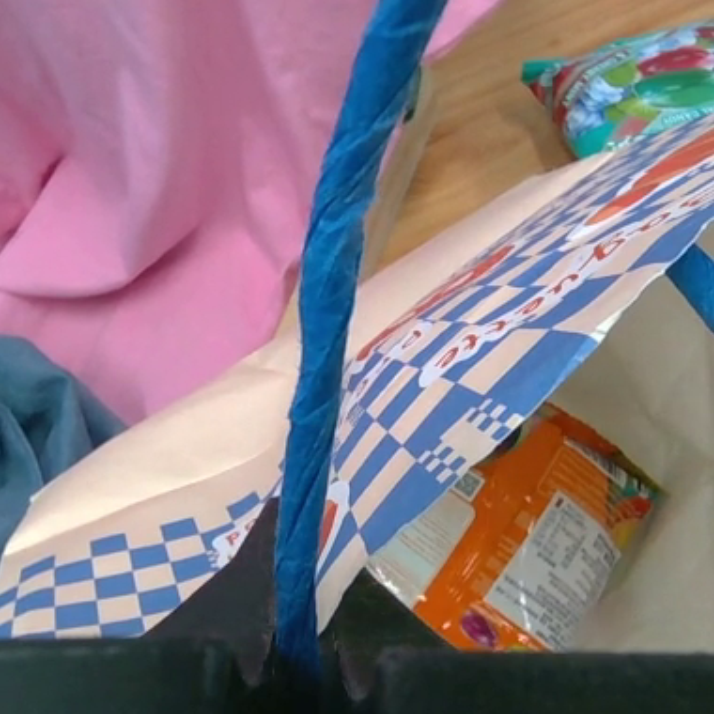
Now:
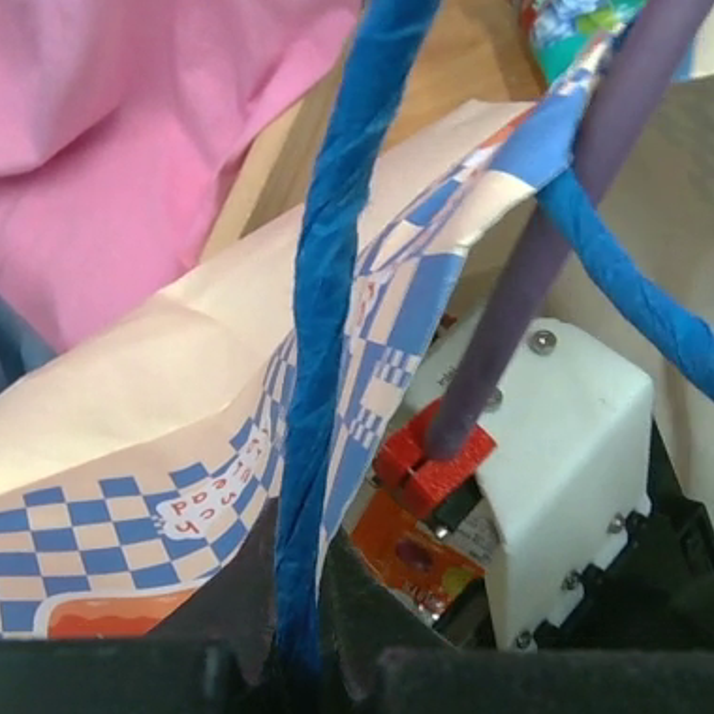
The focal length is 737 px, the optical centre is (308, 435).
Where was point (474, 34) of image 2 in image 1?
[514, 134]
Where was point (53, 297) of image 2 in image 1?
[142, 396]
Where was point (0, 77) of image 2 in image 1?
[97, 212]
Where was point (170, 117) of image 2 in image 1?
[242, 232]
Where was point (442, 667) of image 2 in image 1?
on the gripper
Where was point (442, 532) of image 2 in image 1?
moved
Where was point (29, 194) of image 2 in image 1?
[121, 308]
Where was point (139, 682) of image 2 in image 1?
on the gripper
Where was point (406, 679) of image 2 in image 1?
on the gripper
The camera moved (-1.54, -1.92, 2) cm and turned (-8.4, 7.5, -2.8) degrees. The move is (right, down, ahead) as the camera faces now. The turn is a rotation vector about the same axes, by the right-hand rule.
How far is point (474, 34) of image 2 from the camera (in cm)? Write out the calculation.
In image 1: (514, 134)
Lens distortion: small
Corrected for the turn = (514, 134) rotated by (8.4, -7.5, 2.8) degrees = (442, 19)
Parallax in x = 442 - 474 = -32 px
Pixels from centre = 442 - 308 = 134 px
Depth = (focal length × move right - pixels from centre × move ahead) / parallax = (737 × (-1.54) - 134 × 2) / (-32) = (-1134.98 - 268) / (-32) = -1402.98 / (-32) = 43.8 cm
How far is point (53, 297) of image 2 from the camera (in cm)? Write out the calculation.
In image 1: (142, 396)
Lens distortion: small
Corrected for the turn = (142, 396) rotated by (8.4, -7.5, 2.8) degrees = (37, 271)
Parallax in y = 271 - 297 = -26 px
Pixels from centre = 271 - 435 = -164 px
Depth = (focal length × move down - pixels from centre × move ahead) / parallax = (737 × (-1.92) - (-164) × 2) / (-26) = (-1415.04 - (-328)) / (-26) = -1087.04 / (-26) = 41.8 cm
